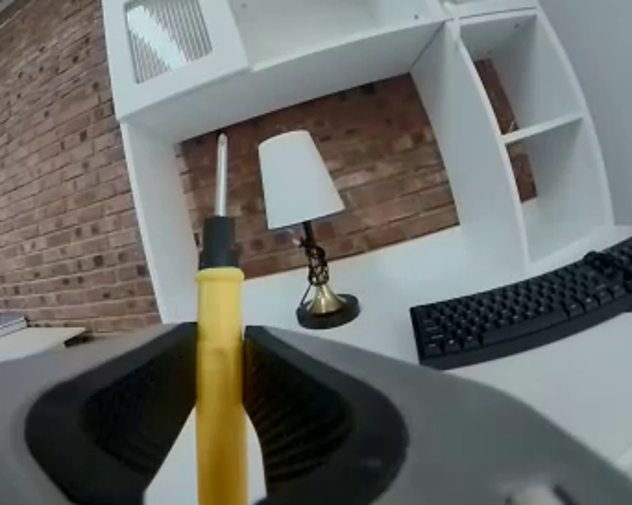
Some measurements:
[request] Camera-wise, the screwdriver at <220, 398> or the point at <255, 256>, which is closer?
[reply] screwdriver at <220, 398>
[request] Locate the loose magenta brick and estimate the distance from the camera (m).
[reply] Not in this picture.
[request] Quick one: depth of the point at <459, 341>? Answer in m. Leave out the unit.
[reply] 0.364
